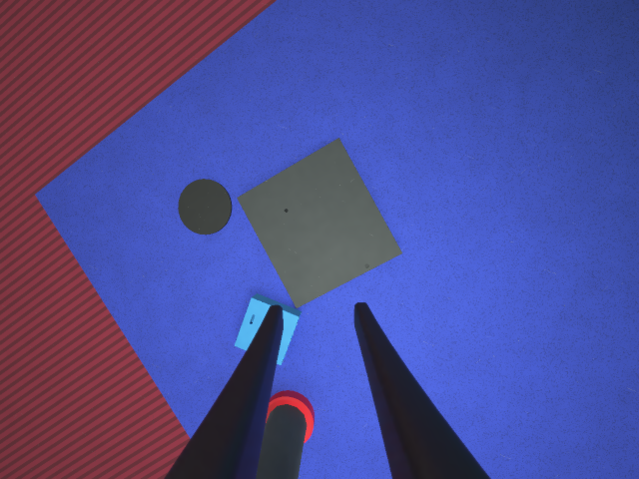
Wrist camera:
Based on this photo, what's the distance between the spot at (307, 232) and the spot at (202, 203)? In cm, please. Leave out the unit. 19.4
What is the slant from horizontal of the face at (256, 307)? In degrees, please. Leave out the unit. 0
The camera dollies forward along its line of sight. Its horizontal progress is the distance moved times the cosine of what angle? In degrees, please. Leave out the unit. 84
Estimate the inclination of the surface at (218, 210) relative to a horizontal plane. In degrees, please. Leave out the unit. 0
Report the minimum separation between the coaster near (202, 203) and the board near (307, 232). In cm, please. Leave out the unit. 1.4
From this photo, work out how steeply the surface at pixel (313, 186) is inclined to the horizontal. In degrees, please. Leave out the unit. 0
